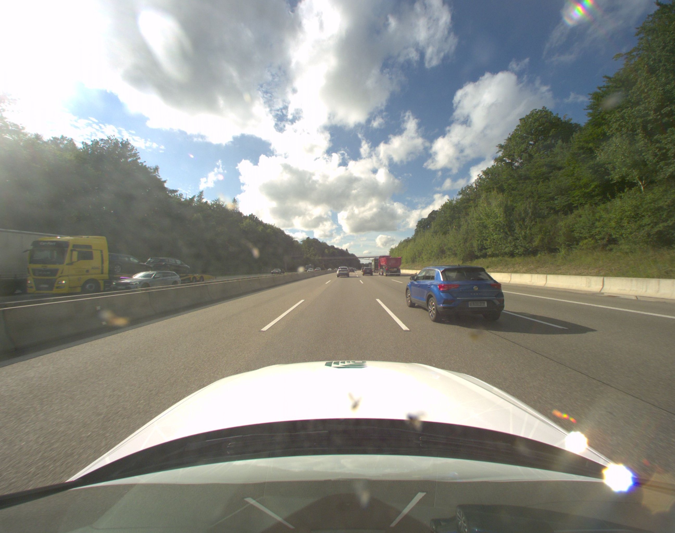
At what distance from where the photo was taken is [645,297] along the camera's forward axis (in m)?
10.5

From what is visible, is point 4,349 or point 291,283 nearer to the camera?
point 4,349

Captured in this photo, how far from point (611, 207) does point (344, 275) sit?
92.3ft

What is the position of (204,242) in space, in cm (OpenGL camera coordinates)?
(-3479, 553, -6368)

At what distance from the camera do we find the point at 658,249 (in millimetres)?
15177

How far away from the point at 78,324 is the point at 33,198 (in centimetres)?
4307

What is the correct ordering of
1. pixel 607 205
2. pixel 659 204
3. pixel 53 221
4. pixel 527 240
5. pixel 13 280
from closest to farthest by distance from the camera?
pixel 659 204 < pixel 13 280 < pixel 607 205 < pixel 527 240 < pixel 53 221

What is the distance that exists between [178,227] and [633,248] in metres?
81.3

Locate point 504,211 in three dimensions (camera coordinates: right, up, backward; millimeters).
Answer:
(21184, 6887, -32943)

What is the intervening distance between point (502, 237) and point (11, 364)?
3414 centimetres

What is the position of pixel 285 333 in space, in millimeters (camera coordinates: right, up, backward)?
(-1317, -1582, -5895)

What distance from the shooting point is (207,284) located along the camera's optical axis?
14.1 metres

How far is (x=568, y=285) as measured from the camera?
14.5 meters

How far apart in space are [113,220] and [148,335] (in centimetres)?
4764

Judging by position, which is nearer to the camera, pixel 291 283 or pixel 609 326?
pixel 609 326

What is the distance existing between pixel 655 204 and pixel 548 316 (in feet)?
48.6

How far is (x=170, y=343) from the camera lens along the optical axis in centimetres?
525

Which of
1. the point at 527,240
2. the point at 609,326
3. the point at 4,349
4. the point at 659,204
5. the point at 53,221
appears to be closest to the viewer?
the point at 4,349

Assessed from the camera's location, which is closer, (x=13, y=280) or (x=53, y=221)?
(x=13, y=280)

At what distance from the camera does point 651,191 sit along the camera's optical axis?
611 inches

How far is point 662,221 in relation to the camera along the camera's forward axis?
586 inches

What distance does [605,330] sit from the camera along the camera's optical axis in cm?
573

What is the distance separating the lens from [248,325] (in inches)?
267
